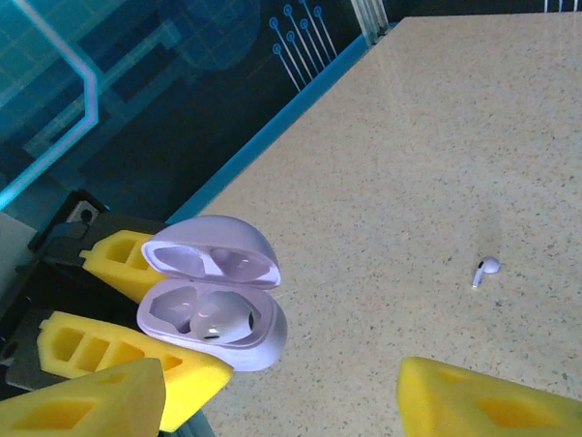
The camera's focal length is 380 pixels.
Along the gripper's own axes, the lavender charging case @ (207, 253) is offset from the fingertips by 0.9 in left, 0.6 in up and 1.3 in forward.
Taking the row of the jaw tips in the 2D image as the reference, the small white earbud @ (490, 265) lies above it.
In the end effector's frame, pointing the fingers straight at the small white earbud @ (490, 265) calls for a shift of 7.8 in right and 4.2 in down.
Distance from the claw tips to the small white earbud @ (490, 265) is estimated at 12.7 in.
